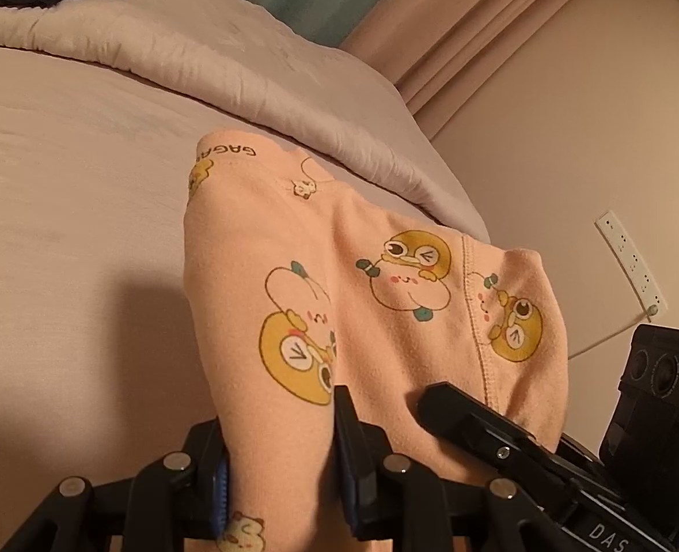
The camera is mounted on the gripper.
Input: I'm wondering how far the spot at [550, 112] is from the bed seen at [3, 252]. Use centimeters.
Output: 161.4 centimetres
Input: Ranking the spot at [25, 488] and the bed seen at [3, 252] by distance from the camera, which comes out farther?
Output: the bed seen at [3, 252]
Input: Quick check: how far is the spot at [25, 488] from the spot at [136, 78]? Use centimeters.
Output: 38.7 centimetres
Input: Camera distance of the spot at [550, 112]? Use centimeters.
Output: 115.9 centimetres
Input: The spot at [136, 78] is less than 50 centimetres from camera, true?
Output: yes
